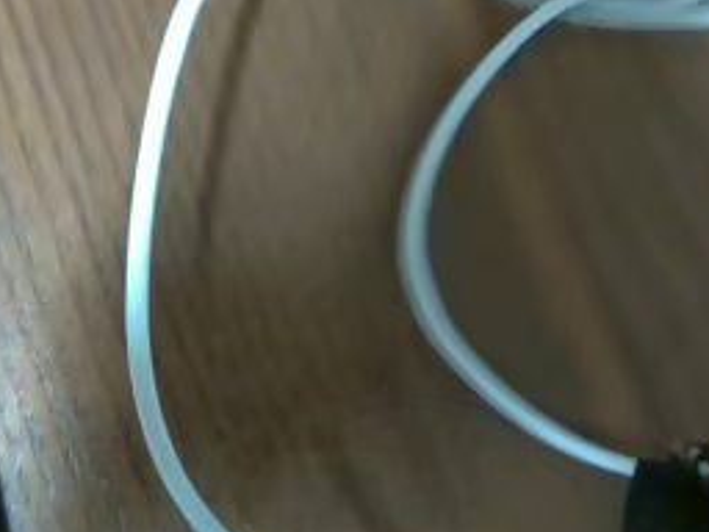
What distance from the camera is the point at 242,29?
5.94 inches

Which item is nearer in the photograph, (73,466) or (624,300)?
(73,466)

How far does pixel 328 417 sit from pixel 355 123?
5.0 cm

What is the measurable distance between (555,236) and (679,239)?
0.03 metres

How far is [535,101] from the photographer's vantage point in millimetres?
166

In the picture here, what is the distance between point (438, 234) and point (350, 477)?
0.04 meters

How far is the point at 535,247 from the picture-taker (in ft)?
0.54

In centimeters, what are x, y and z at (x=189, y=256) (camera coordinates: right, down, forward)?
(-2.7, -0.2, 14.8)

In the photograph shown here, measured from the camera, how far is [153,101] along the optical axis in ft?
0.48

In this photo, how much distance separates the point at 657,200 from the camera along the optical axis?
172 mm

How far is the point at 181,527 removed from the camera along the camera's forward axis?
5.80 inches

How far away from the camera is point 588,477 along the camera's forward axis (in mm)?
167

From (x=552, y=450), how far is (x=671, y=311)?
0.04 m

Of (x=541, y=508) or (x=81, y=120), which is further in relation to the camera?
(x=541, y=508)

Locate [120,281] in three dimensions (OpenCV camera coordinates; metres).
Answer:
(-0.038, 0.002, 0.145)

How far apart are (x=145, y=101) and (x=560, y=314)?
0.271 feet

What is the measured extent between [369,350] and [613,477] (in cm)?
5.1

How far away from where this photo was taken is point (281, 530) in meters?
0.15

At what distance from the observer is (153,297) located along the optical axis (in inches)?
5.76

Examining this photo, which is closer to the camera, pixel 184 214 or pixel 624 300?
pixel 184 214

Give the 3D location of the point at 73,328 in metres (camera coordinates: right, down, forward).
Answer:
(-0.045, 0.010, 0.143)
